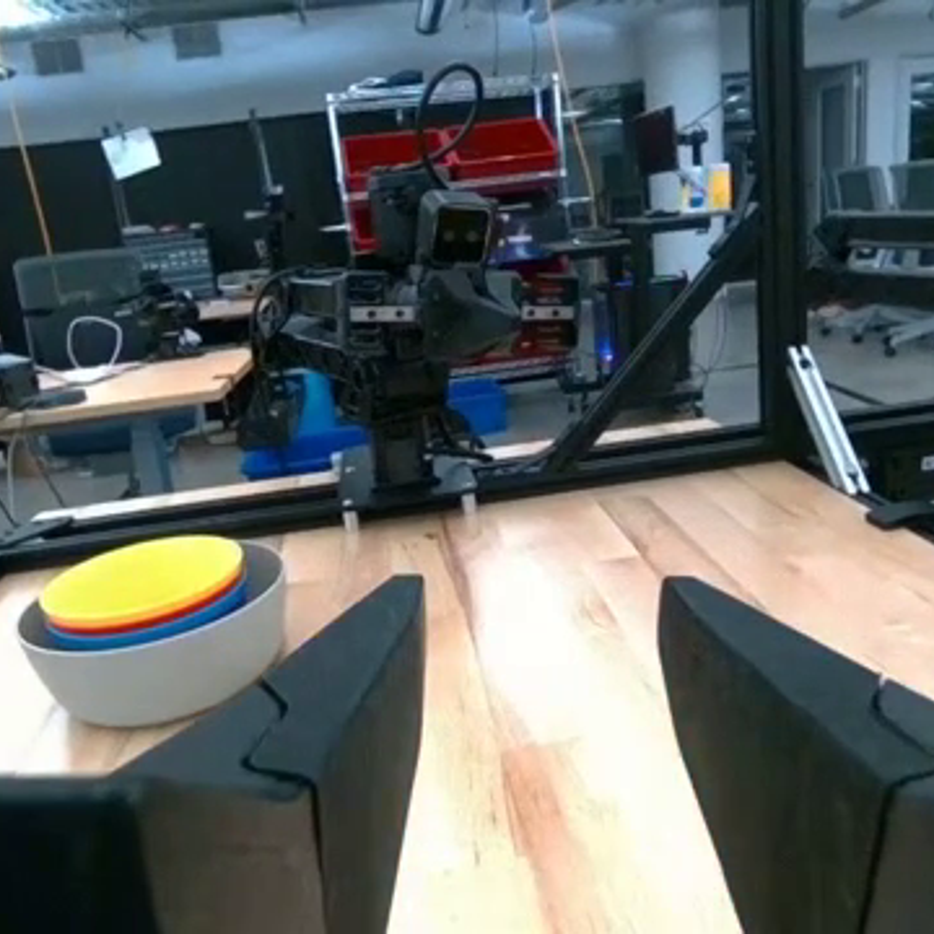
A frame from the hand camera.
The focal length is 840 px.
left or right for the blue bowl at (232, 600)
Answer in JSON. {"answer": "left"}
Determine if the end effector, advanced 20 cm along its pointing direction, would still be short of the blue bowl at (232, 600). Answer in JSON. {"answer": true}
